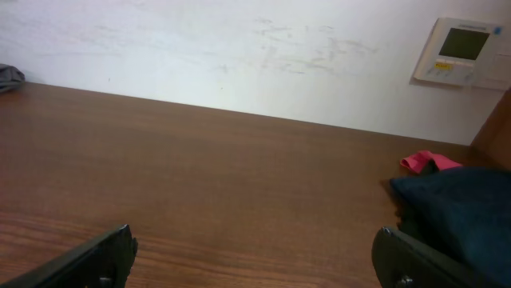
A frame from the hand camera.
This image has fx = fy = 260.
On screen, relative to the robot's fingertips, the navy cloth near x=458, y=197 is higher.
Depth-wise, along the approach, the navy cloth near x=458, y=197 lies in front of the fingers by 0.224 metres.
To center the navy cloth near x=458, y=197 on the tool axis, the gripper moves 0.284 metres to the right and 0.145 metres down.
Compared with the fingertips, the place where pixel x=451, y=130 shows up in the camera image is higher.
